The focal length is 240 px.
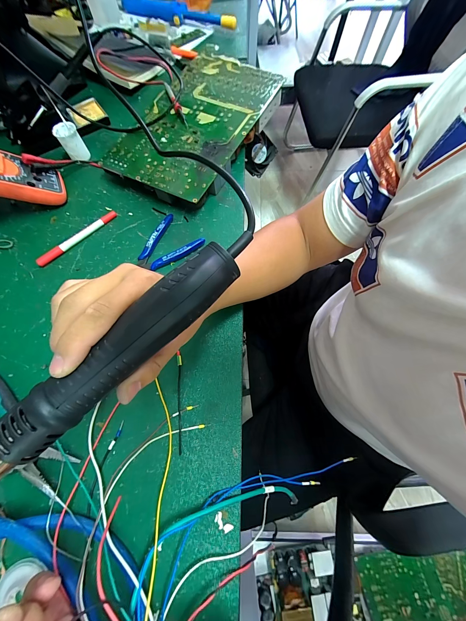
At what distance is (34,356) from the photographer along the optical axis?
330 millimetres

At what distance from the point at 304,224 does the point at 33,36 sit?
0.581 m

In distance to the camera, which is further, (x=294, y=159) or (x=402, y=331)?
(x=294, y=159)

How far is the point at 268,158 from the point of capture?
0.633 metres

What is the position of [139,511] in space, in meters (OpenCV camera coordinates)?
(-0.102, 0.219, 0.266)

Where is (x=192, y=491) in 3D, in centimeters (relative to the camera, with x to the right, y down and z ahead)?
(-4.4, 20.0, 27.0)

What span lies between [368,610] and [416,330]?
0.886m

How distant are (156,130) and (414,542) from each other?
2.561ft

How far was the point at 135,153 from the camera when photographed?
16.41 inches

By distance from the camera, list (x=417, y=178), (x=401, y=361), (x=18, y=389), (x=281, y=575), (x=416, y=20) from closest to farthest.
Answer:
(x=417, y=178)
(x=401, y=361)
(x=18, y=389)
(x=281, y=575)
(x=416, y=20)

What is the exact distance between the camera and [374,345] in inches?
11.40

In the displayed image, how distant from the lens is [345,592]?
1.201 feet

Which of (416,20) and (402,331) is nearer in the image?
(402,331)

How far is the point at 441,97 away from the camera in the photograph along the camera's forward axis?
213 millimetres

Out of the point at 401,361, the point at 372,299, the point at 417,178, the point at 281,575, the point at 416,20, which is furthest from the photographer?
the point at 416,20

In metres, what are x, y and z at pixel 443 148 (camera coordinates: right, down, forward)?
(0.177, -0.136, 0.205)

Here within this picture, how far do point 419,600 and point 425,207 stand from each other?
97.1cm

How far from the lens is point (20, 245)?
1.289 feet

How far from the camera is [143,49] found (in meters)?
0.521

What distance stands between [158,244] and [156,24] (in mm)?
657

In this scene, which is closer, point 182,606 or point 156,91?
point 182,606

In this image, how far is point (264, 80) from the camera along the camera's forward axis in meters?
0.469

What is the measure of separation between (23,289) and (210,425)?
1.115 feet
